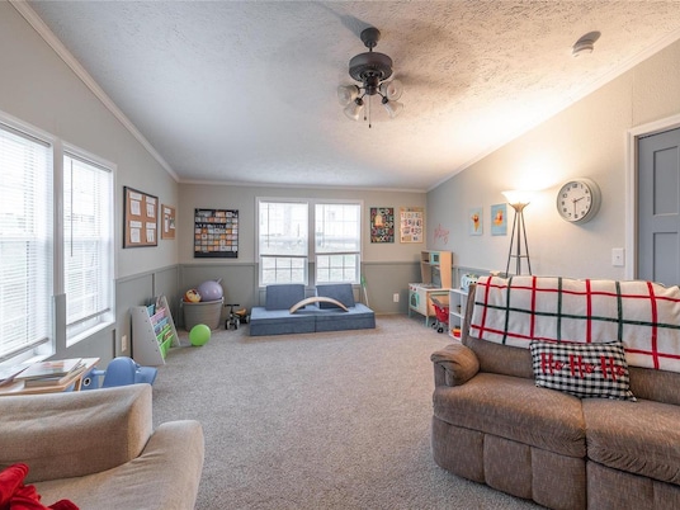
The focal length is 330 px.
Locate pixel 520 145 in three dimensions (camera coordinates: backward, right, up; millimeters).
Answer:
(-3570, 2051, 1241)

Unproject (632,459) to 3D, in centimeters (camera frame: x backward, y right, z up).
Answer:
(-131, 124, -86)

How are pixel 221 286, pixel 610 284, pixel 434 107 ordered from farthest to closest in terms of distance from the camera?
pixel 221 286
pixel 434 107
pixel 610 284

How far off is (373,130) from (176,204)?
11.0 feet

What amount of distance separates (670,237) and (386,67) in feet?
7.92

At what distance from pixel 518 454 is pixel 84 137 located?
3.52m

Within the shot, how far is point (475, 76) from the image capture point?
8.43ft

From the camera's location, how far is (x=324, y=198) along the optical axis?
560 cm

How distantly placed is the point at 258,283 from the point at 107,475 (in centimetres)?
431

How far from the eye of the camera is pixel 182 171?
15.9 ft

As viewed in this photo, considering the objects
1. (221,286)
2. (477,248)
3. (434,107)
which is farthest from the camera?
(221,286)

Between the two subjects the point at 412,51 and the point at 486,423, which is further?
the point at 412,51

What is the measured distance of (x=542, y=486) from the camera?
4.89ft

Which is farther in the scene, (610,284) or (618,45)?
(618,45)

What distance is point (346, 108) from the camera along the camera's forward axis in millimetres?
2501

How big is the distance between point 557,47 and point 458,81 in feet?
2.29

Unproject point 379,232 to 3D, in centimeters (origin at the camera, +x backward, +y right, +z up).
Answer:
(-579, 73, 40)

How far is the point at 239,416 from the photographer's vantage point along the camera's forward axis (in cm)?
244

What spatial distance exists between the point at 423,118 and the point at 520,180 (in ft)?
4.42

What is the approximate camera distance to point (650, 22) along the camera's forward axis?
2038mm

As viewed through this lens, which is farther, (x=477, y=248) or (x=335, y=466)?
(x=477, y=248)

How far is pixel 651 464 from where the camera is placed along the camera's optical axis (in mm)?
1268

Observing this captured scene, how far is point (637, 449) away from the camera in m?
1.30
